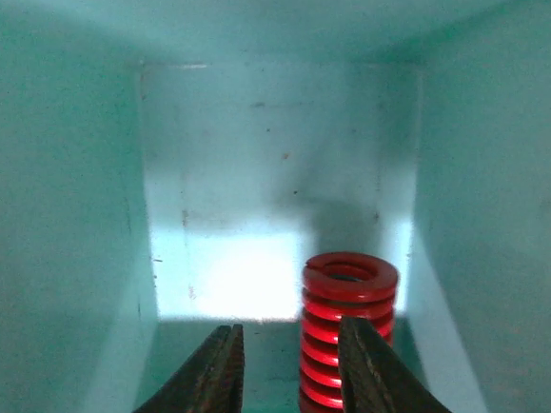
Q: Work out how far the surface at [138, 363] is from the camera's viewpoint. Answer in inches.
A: 4.7 in
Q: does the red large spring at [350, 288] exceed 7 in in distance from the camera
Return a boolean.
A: false
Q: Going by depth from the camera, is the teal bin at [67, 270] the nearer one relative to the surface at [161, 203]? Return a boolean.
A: true
